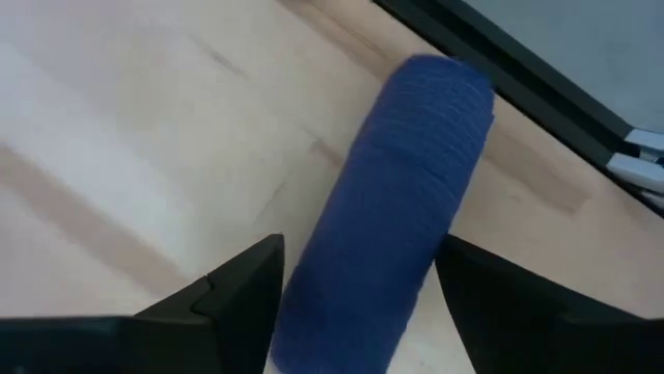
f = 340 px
Is the fingertip distance to the blue roll @ column 389, row 217 shorter than 3.5 cm? Yes or no? yes
